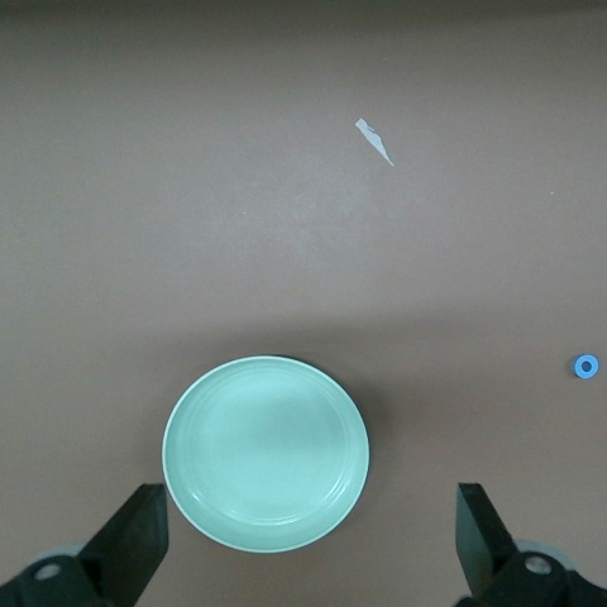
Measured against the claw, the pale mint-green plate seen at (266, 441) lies left.
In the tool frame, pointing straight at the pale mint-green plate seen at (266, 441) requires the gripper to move down.
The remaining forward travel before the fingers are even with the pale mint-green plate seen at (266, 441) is 32.0 centimetres.
